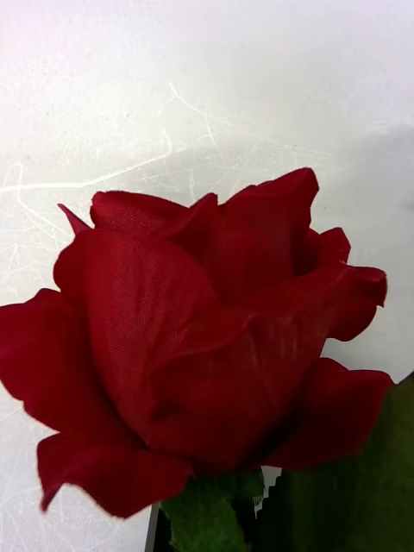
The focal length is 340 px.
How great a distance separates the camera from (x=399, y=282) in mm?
125

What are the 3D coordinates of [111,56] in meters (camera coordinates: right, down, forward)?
(-0.037, -0.088, 0.134)

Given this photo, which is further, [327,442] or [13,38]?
[13,38]

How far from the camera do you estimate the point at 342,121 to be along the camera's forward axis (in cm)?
13.1

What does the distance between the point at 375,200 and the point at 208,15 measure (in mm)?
100

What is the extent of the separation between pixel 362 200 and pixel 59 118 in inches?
4.79

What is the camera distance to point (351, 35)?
13.5 centimetres

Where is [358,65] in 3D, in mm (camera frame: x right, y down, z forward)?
(61, -84, 134)

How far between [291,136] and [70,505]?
158mm

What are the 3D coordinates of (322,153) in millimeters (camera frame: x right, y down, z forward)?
(45, -48, 130)

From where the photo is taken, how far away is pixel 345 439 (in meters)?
0.081

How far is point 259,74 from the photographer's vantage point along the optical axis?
133mm

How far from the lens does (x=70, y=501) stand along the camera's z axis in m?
0.118

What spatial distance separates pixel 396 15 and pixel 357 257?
0.102 meters

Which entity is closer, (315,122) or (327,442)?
(327,442)

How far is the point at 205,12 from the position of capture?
0.447 feet

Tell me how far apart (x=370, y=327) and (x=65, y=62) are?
0.514ft

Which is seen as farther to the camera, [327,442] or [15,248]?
[15,248]

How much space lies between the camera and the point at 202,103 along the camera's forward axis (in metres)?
0.132

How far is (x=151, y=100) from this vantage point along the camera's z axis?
5.22 inches

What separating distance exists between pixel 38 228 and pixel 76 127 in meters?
0.042
